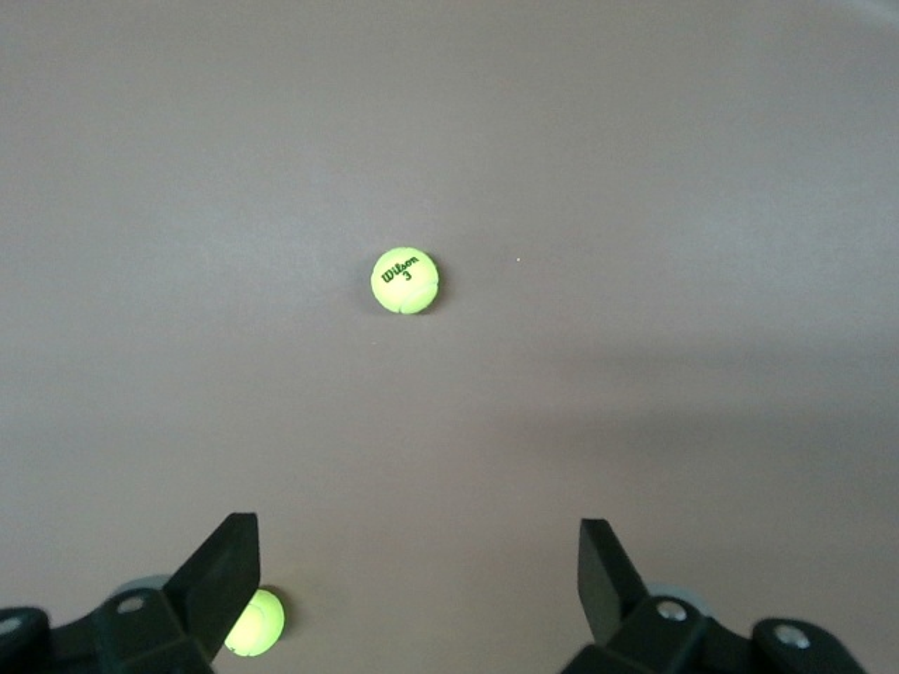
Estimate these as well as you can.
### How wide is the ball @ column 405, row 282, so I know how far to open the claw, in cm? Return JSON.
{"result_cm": 7.1}

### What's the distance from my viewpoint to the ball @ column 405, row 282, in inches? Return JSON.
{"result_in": 21.2}

